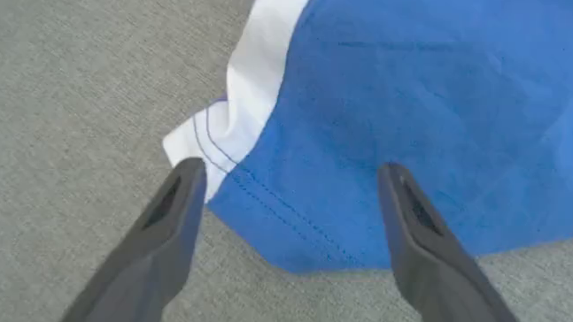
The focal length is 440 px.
Would the surface at (x=27, y=310) be more than 80 mm from the camera in this shot? yes
Next: the garment at pixel (x=460, y=36) or the surface at (x=36, y=39), which is closer to the camera? Reply in plain English. From the camera's viewpoint, the closer of the garment at pixel (x=460, y=36) and the surface at (x=36, y=39) is the garment at pixel (x=460, y=36).
dist the surface at (x=235, y=274) to the garment at pixel (x=460, y=36)? A rough figure will do. Reply in plain English. The surface at (x=235, y=274) and the garment at pixel (x=460, y=36) are 107 mm apart.
How far is the surface at (x=339, y=6) from where the picture was taken? A rough figure will do. Reply in plain English. The distance between the camera and the surface at (x=339, y=6) comes out to 135 mm.
